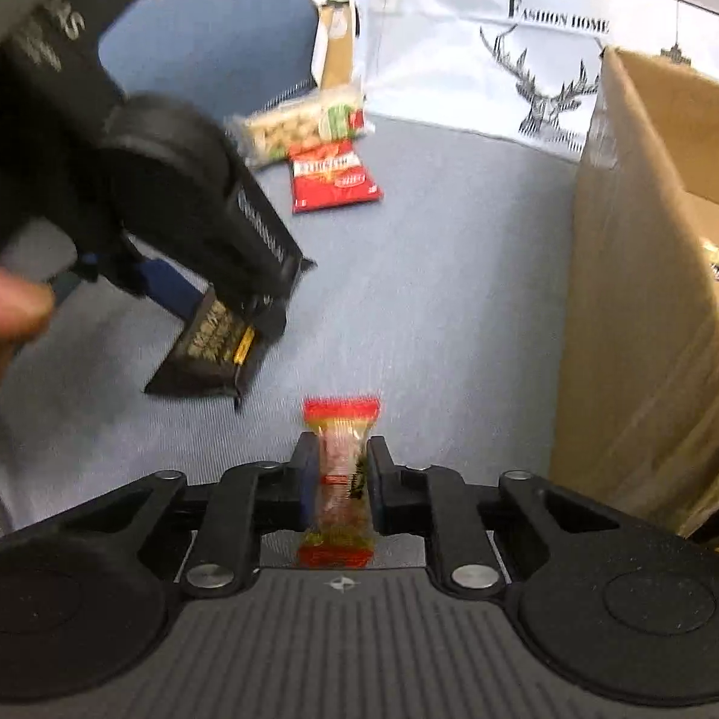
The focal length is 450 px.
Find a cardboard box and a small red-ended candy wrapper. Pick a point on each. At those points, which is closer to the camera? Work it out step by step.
Cardboard box: pixel (690, 149), depth ~ 26.3 cm
Small red-ended candy wrapper: pixel (329, 173), depth ~ 33.7 cm
Comparison: 26.3 < 33.7
Answer: cardboard box
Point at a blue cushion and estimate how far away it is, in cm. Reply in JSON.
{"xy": [232, 45], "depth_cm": 32.5}
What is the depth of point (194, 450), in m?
0.196
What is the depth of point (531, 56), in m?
0.434
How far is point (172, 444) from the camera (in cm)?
19.8
